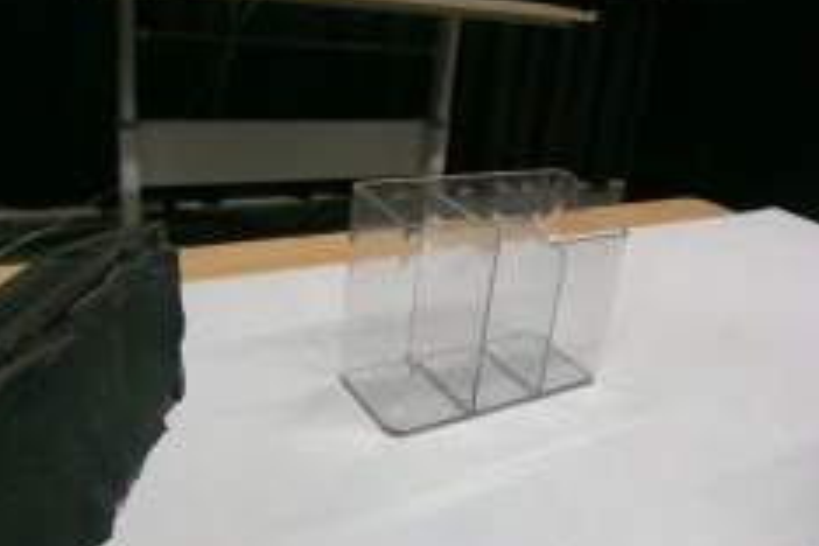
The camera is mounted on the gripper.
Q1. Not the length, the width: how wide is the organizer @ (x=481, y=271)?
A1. roughly 13.3 centimetres

